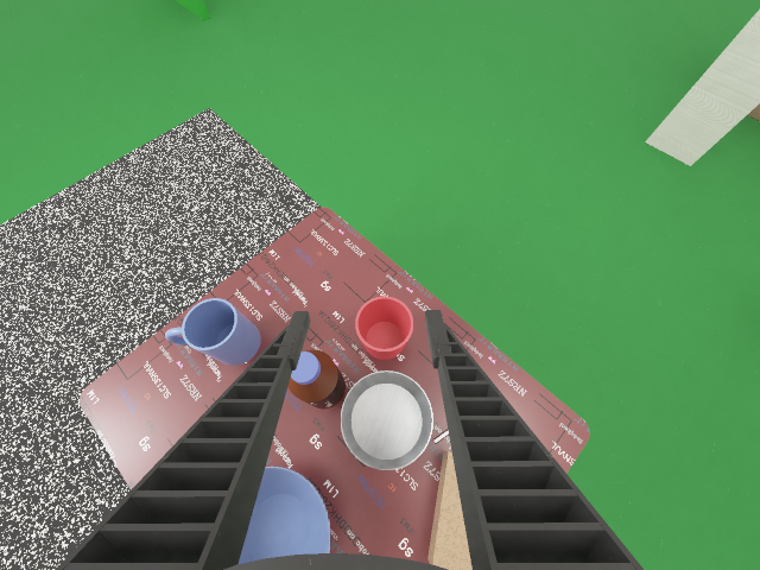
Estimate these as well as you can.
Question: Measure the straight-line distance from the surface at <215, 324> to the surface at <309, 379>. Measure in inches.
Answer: 8.4

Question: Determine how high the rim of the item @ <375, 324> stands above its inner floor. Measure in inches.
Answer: 2.7

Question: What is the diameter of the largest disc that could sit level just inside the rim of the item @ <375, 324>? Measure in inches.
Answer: 2.5

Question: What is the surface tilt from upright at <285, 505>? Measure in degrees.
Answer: 90

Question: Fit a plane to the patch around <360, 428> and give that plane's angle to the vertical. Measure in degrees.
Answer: 90

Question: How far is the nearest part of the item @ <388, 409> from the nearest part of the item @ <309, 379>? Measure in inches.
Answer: 0.4

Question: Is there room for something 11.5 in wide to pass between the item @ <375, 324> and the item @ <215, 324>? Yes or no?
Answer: No

